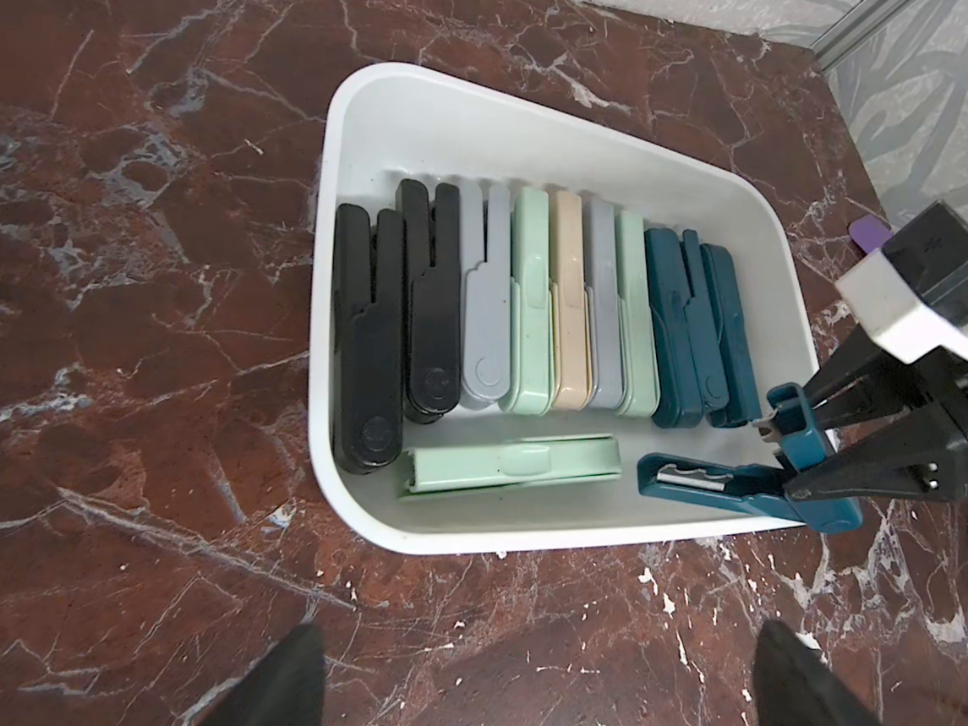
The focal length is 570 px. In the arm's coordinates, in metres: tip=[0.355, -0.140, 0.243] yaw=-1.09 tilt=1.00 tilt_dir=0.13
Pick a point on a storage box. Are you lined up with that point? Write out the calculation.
Storage box: pixel (476, 126)
Spot straight below the gripper: (313, 630)
Error right in the picture ~ 0.046 m
Error up in the picture ~ 0.272 m
Picture right, in the arm's axes = (cos(yaw), sin(yaw)) = (cos(-1.09), sin(-1.09)) = (0.462, -0.887)
Picture up, in the arm's axes = (-sin(yaw), cos(yaw)) = (0.887, 0.462)
Move = error right * picture right + error up * picture up = 0.046 * (0.462, -0.887) + 0.272 * (0.887, 0.462) = (0.263, 0.085) m
Target = tip + move = (0.355, -0.140) + (0.263, 0.085) = (0.618, -0.055) m
Length of the move = sqrt(0.263**2 + 0.085**2) = 0.276 m
Lined up (within 0.02 m)? 0.276 >= 0.02, so no
